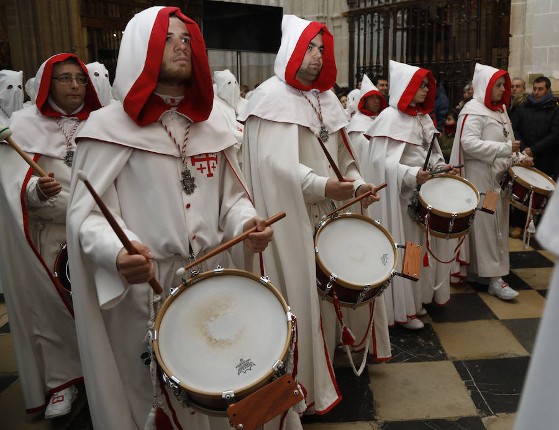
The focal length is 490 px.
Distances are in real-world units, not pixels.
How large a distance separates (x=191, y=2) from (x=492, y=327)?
9229mm

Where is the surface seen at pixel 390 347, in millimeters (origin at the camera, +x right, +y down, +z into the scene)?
(880, 1042, 3906)

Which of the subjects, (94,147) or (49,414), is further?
(49,414)

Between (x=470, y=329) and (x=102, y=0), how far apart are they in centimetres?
825

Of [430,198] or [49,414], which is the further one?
[430,198]

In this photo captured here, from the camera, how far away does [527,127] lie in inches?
268

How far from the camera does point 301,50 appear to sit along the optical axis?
3.09m

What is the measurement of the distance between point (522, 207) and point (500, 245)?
0.64 metres

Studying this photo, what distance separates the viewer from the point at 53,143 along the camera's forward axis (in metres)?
3.15

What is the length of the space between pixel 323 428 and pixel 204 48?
7.46 ft

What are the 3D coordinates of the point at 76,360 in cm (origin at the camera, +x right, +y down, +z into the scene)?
(-135, 97, 330)

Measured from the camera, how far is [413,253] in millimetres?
3121

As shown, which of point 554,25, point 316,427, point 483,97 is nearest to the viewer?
point 316,427

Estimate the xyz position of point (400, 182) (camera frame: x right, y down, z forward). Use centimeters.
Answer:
(98, -26, 401)

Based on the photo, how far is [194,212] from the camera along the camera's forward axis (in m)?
2.20

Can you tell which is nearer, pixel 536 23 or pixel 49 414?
pixel 49 414

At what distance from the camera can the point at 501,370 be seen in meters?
3.58

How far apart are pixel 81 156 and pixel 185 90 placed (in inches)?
22.0

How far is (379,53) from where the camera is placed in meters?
11.1

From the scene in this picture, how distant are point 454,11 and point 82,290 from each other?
410 inches

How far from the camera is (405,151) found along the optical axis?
4199mm

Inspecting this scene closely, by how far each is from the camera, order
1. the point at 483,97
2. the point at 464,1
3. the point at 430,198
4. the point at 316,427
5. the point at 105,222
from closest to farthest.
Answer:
the point at 105,222 → the point at 316,427 → the point at 430,198 → the point at 483,97 → the point at 464,1

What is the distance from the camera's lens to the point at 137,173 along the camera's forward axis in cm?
214
